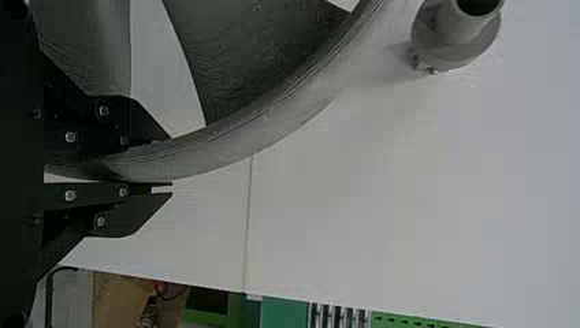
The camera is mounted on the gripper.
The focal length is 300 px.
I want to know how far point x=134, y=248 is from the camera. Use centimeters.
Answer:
approximately 38.1 centimeters
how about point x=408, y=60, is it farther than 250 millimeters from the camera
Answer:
yes
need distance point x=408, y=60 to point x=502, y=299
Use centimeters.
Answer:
approximately 27.9 centimeters
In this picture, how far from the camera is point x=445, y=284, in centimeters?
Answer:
approximately 32.2 centimeters
